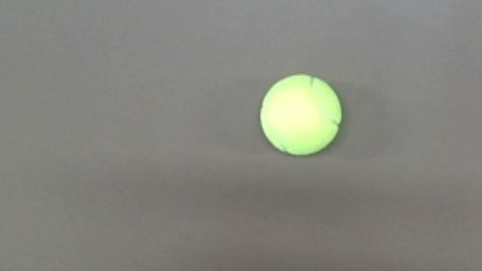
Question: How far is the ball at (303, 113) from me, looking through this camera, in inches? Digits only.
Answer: 22.0

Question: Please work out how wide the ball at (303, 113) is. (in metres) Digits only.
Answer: 0.068

